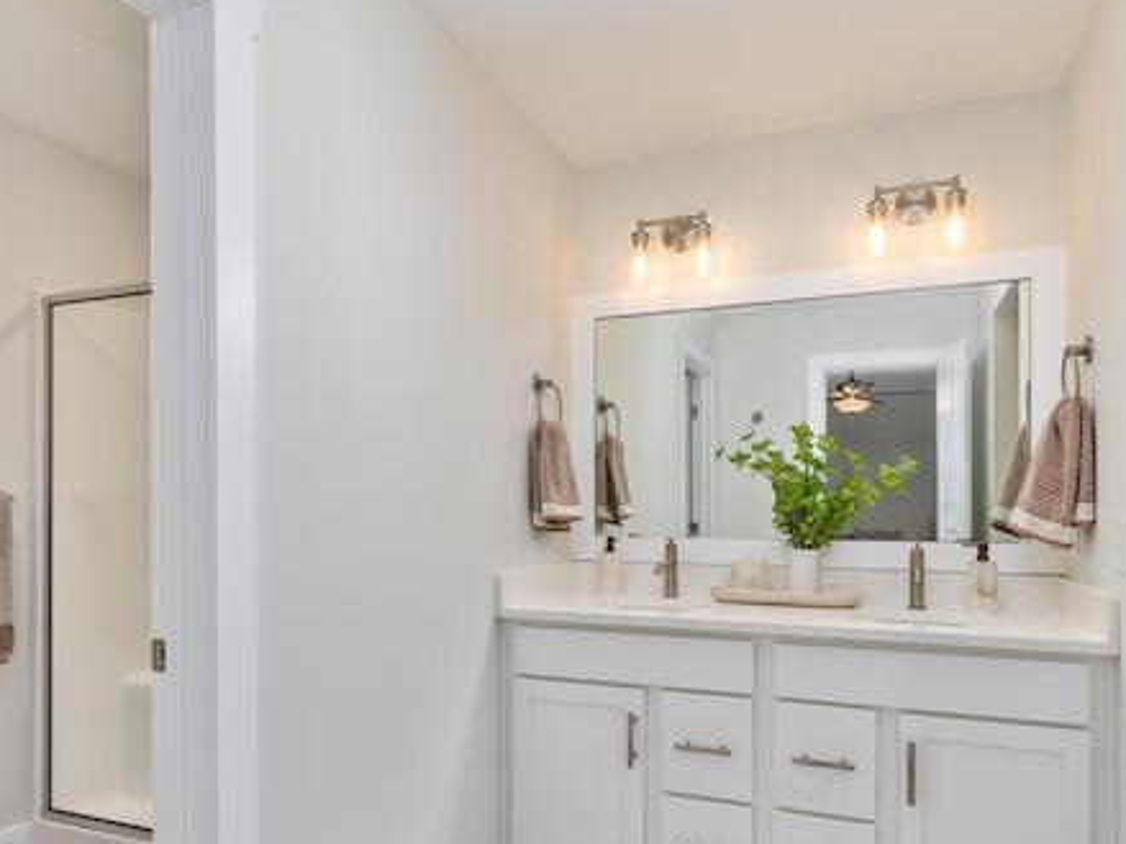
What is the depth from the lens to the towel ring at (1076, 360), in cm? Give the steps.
Edge pixels: (1085, 336), (1073, 395)
Actual size parallel to the image plane ≈ 15.7 cm
Size in the image = √((1085 - 1073)² + (395 - 336)²) = 60 px
Focal length ≈ 800 px
Distance from the camera = focal length × actual size / size in the image = 800 × 15.7 / 60 = 209.3 cm
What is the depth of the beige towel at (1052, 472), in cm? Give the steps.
Edge pixels: (1087, 401), (1037, 541)
Actual size parallel to the image plane ≈ 36.8 cm
Size in the image = √((1087 - 1037)² + (541 - 401)²) = 149 px
Distance from the camera = focal length × actual size / size in the image = 800 × 36.8 / 149 = 197.6 cm
